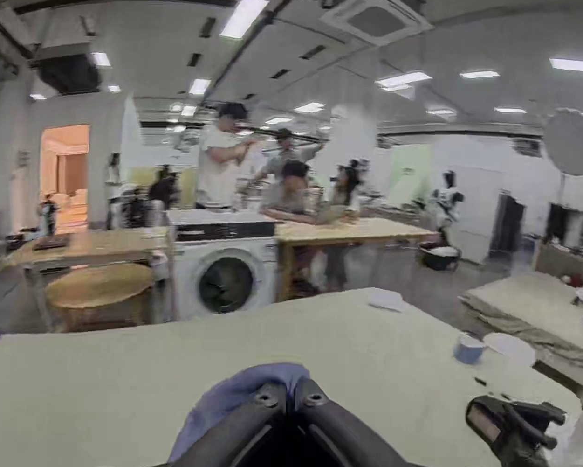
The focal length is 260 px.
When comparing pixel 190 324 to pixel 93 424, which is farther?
pixel 190 324

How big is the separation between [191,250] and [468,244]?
4.702 meters

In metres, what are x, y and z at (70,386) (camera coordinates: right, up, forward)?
(-0.570, -0.373, 0.439)

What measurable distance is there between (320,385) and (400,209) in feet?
16.160

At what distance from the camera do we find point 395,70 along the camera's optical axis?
6.821 meters

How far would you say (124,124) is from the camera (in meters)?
4.800

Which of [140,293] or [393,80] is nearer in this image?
[140,293]

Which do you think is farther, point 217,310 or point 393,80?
point 393,80

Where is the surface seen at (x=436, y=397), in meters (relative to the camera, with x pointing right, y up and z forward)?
(0.389, -0.419, 0.539)

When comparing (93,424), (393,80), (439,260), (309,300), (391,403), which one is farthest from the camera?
(393,80)

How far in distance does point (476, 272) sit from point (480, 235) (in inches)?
26.36

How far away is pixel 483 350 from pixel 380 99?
24.763 feet

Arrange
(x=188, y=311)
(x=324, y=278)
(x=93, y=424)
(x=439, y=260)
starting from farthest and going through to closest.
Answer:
(x=439, y=260) → (x=324, y=278) → (x=188, y=311) → (x=93, y=424)

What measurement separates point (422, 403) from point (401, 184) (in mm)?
5223

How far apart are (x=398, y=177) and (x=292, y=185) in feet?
12.242

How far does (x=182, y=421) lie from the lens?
0.437 meters

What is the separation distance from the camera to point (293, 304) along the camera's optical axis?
1076 millimetres

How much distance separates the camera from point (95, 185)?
4.661 m

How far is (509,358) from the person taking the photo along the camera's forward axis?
68.7 centimetres

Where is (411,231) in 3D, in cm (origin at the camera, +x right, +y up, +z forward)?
(108.9, 3.5, 226.1)

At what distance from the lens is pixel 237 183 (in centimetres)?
203.3

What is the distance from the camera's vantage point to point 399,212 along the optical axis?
460.1 cm

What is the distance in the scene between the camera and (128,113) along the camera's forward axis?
5066 millimetres
